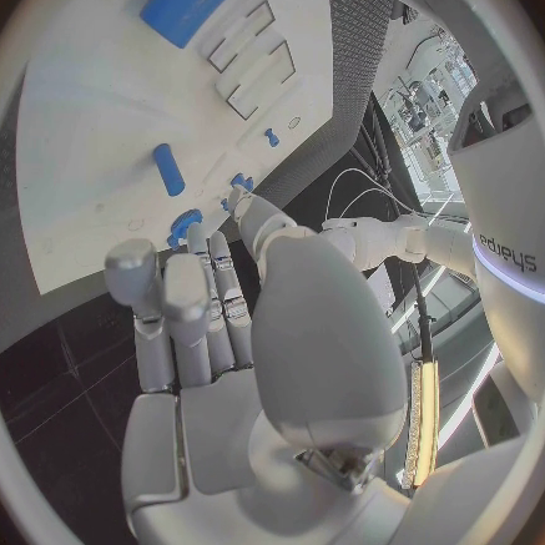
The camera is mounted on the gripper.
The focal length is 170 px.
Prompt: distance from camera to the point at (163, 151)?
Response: 4.7 inches.

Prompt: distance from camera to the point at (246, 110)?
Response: 5.3 inches.

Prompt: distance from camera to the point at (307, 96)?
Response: 7.3 inches.

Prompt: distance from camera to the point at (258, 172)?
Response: 12.2 inches.

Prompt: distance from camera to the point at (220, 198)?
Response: 11.8 inches.

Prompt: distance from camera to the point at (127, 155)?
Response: 4.0 inches.

